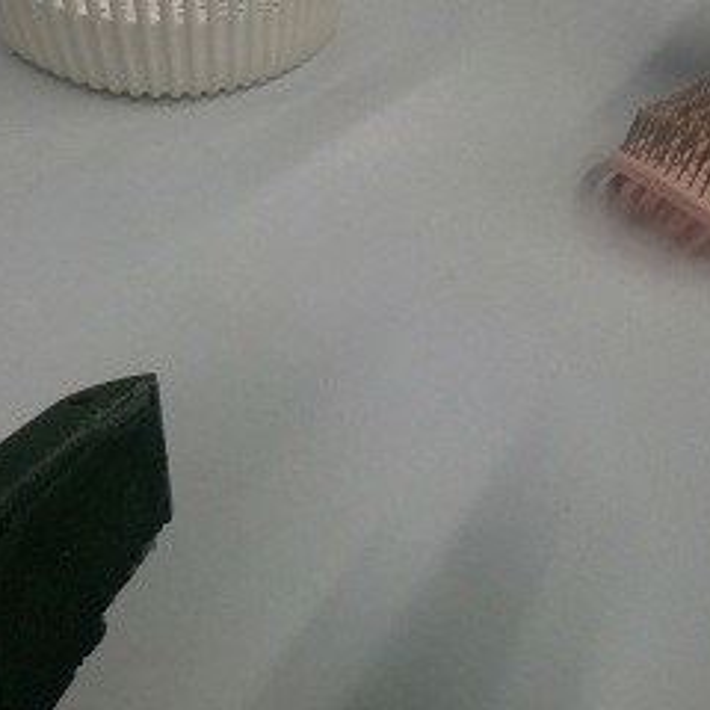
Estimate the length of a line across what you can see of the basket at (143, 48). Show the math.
Real size ~ 11.6 cm
Opposite edges: (13, 48), (318, 48)
Size in pixels = 318 - 13 = 305 px
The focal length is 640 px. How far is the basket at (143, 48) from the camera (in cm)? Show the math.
Distance = focal length * real size / size in pixels = 640 * 11.6 / 305 = 24.3 cm
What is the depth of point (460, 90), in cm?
30.2
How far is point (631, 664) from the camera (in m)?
0.151
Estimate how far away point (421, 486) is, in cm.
17.0
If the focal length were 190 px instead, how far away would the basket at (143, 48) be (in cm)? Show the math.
Distance = focal length * real size / size in pixels = 190 * 11.6 / 305 = 7.2 cm
